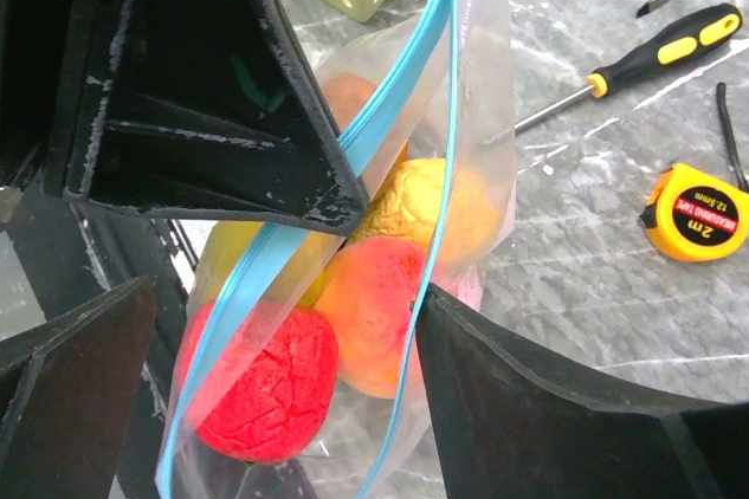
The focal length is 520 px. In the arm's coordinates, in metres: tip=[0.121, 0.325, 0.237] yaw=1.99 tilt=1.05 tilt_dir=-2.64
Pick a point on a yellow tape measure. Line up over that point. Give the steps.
Yellow tape measure: at (697, 216)
Spot straight below the gripper: (337, 307)
Gap right in the picture ≈ 0.236 m
Gap up in the picture ≈ 0.057 m
Picture right, in the arm's axes = (cos(yaw), sin(yaw)) = (cos(1.99), sin(1.99)) = (-0.407, 0.913)
Picture up, in the arm's axes = (-sin(yaw), cos(yaw)) = (-0.913, -0.407)
Move = gap right · picture right + gap up · picture up = 0.236 · (-0.407, 0.913) + 0.057 · (-0.913, -0.407) = (-0.148, 0.192) m
New position = tip + move = (0.121, 0.325) + (-0.148, 0.192) = (-0.027, 0.517) m
Distance to move = √((-0.148)² + 0.192²) = 0.242 m
Lined up already (within 0.02 m)? 0.242 ≥ 0.02, so no
